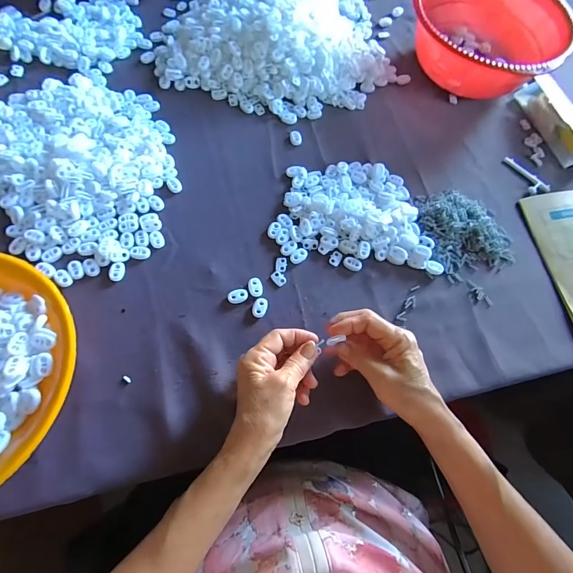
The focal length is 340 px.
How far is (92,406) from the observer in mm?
344

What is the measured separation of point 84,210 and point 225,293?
197 millimetres

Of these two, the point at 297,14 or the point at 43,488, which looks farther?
the point at 297,14

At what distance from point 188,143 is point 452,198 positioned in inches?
14.31

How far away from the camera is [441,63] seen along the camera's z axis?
550 millimetres

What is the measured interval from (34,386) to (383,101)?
587 millimetres

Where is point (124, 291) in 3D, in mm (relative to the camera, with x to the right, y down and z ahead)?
(-182, 5, 395)

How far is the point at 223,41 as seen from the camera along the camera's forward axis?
0.513 m

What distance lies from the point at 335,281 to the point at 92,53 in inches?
19.75

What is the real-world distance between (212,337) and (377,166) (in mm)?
311

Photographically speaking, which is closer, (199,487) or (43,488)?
(199,487)

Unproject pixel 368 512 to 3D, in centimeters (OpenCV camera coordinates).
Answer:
(7.9, 21.6, 32.4)

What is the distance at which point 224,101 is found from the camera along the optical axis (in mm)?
518

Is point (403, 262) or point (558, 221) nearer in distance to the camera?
point (403, 262)

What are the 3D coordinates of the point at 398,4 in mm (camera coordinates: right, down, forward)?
(207, -520, 638)

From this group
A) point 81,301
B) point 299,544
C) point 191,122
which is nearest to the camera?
point 299,544

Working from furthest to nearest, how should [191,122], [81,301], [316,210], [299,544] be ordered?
[191,122]
[316,210]
[81,301]
[299,544]

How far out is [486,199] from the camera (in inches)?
18.69

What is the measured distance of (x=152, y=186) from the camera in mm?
444

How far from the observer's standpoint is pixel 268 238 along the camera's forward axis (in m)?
0.428

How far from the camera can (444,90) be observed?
55.7 centimetres

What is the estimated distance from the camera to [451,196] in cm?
45.3

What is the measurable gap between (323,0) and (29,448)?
0.723 meters
